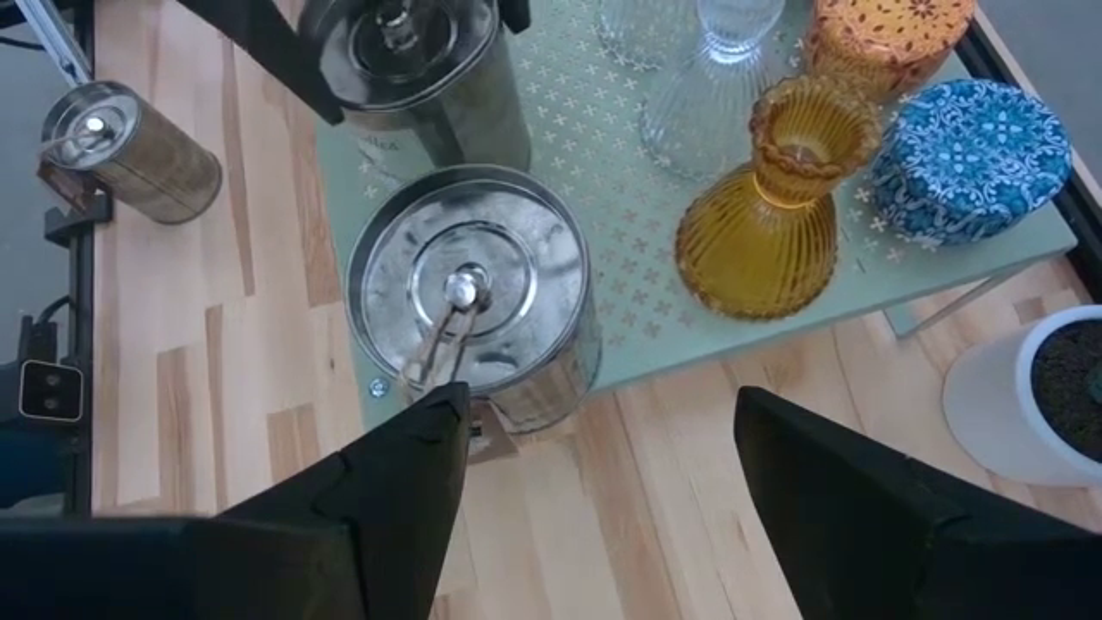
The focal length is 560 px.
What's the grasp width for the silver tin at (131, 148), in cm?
6.7
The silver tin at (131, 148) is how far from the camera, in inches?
15.6
